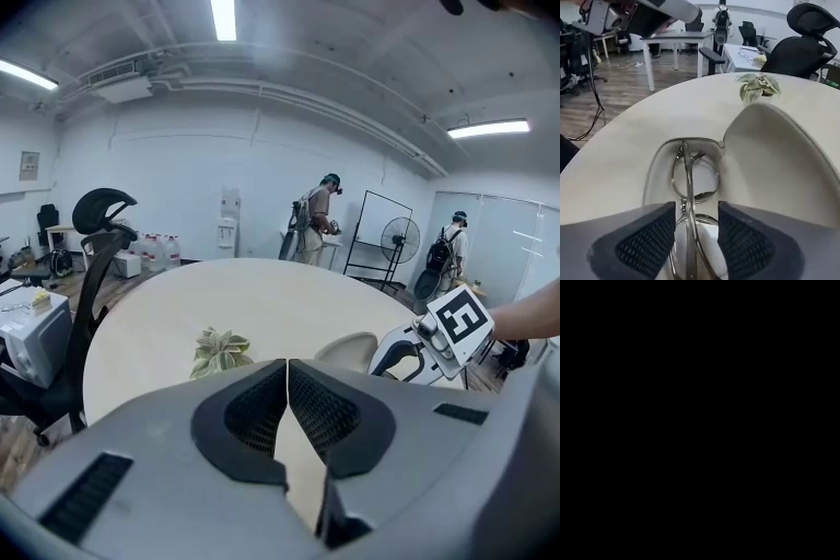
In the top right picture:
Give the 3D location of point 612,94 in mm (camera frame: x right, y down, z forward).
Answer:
(-1347, -683, 1983)

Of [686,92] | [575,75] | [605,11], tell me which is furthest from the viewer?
[575,75]

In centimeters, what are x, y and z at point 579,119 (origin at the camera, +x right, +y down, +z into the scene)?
(-154.4, -25.3, 154.4)

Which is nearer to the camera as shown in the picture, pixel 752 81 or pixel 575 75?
pixel 752 81

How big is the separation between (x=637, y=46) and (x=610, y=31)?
16.206 ft

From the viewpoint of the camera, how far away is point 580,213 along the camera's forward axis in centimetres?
12.9

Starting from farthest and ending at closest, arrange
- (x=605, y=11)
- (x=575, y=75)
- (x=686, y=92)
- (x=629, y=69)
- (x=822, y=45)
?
(x=629, y=69) > (x=575, y=75) > (x=822, y=45) > (x=686, y=92) > (x=605, y=11)

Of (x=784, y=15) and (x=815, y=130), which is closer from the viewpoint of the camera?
(x=815, y=130)

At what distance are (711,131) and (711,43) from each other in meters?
3.31

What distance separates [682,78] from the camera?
8.131 feet

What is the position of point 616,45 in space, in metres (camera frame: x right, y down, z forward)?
(-2.558, -2.862, 3.590)

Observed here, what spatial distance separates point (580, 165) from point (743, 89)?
285 millimetres

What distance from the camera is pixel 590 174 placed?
167mm

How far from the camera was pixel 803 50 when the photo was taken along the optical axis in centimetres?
45.4

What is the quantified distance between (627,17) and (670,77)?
2.55 m

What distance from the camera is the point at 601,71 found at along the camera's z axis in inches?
106.66

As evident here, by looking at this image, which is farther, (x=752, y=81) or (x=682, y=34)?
(x=682, y=34)

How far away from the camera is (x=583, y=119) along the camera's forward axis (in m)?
1.55

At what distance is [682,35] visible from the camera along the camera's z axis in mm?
1464

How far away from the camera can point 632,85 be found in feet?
7.28

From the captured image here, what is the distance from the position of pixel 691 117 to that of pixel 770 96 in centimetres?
14.8

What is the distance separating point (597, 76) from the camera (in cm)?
251.3

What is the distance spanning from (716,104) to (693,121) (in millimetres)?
78
